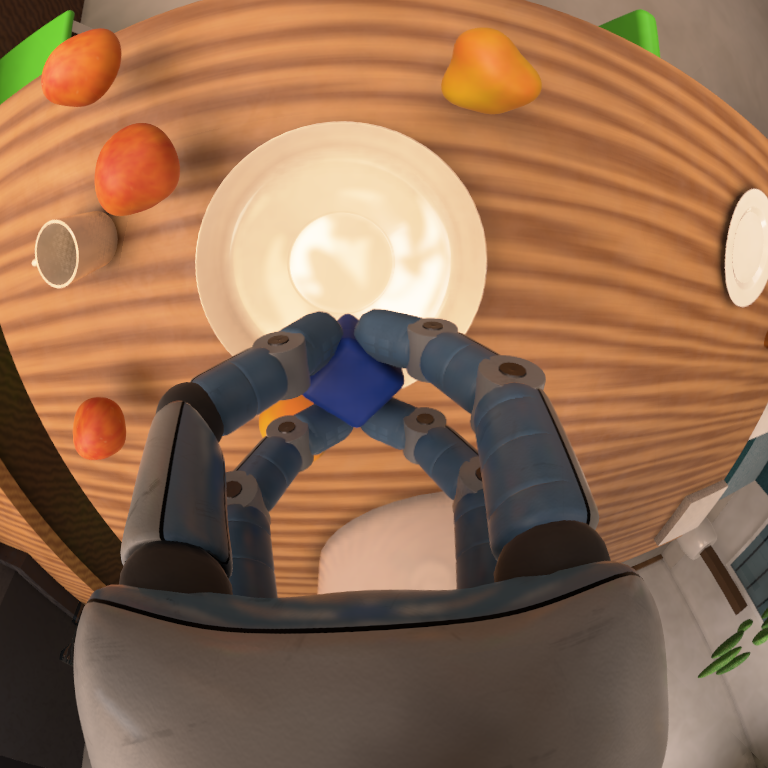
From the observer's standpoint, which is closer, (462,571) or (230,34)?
(462,571)

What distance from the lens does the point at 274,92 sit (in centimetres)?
28.1

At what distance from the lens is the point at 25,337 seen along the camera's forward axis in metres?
0.378

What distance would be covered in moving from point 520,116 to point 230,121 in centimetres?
34.2

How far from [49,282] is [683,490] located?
1.568 metres

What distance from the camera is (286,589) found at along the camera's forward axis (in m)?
0.808

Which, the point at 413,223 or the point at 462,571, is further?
the point at 413,223

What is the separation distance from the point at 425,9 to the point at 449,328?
0.436 meters

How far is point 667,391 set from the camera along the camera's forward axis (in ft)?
1.861

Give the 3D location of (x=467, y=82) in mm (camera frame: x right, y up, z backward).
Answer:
(68, 244, -203)

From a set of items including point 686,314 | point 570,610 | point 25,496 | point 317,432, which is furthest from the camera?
point 25,496

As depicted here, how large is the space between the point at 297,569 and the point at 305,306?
0.650 metres

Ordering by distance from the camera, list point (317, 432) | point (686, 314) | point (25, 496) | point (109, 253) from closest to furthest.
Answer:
point (317, 432) < point (109, 253) < point (686, 314) < point (25, 496)

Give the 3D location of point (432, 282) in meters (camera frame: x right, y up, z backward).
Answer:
(0.058, 0.122, -0.405)

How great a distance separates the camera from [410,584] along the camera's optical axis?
47.6cm

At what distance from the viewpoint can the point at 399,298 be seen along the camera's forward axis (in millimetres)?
418

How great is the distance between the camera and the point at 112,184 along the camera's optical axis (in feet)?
0.636

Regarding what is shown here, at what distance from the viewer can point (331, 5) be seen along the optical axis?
0.224 metres

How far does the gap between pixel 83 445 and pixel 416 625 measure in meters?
0.494

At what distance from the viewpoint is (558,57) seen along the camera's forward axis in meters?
0.263

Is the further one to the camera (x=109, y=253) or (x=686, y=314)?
(x=686, y=314)

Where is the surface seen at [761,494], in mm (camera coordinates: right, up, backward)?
(4231, -1238, -2098)

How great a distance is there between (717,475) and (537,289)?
117.6 cm
